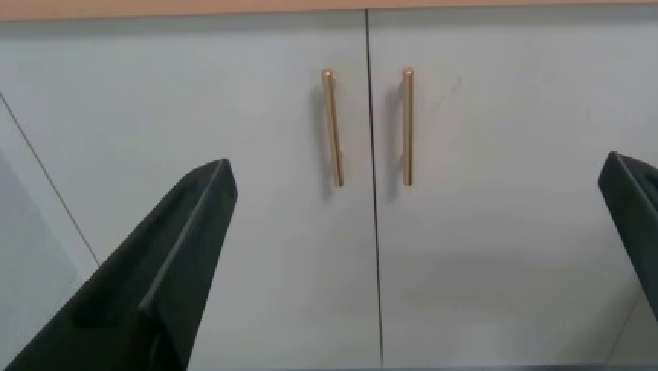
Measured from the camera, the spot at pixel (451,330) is 31.2 inches away.
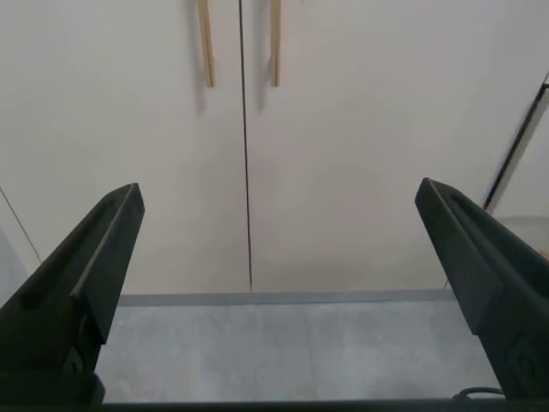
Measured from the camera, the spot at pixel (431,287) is 30.6 inches away.
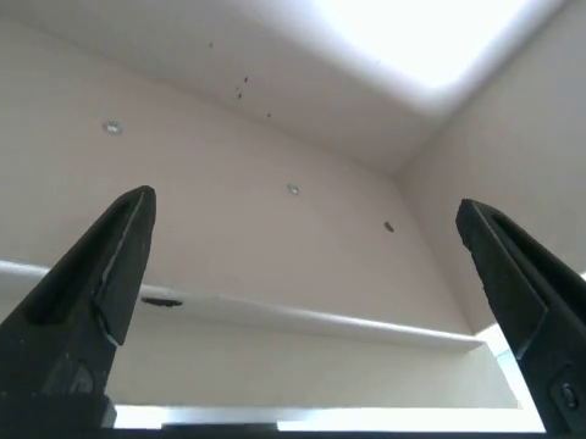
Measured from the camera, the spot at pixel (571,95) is 8.1 inches away.
